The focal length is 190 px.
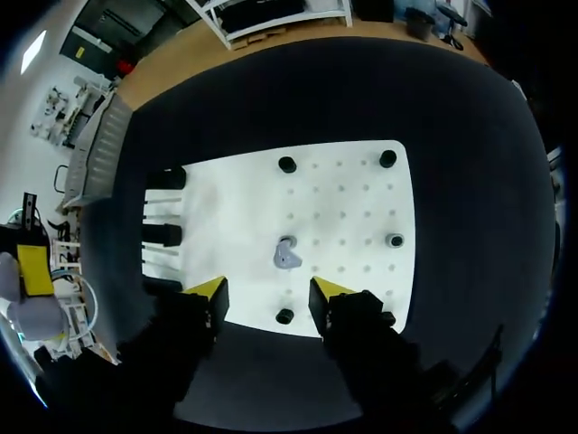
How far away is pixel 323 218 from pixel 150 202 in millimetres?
212

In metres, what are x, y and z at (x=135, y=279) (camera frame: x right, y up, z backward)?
(-0.216, -0.105, -0.219)

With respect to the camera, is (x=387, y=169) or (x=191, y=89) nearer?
(x=387, y=169)

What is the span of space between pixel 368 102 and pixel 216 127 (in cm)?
16.4

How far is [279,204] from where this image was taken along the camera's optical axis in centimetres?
15.5

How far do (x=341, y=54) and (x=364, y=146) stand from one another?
0.436ft

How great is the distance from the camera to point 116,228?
0.252 m

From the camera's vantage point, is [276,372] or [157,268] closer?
[276,372]

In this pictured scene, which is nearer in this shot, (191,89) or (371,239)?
(371,239)

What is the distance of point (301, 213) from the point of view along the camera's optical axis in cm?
14.8

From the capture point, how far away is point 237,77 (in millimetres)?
202

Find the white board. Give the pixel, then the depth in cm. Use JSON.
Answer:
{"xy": [343, 198], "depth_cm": 14.0}

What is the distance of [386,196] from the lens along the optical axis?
0.129 meters

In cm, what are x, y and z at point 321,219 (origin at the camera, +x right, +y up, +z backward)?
(3.4, -0.6, -14.3)

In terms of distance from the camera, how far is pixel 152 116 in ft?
0.856

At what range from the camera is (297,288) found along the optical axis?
141 millimetres

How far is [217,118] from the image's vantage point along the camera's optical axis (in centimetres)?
19.8

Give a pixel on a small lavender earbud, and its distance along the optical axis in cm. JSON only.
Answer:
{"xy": [286, 255], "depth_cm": 11.4}

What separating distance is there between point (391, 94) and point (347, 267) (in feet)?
0.553
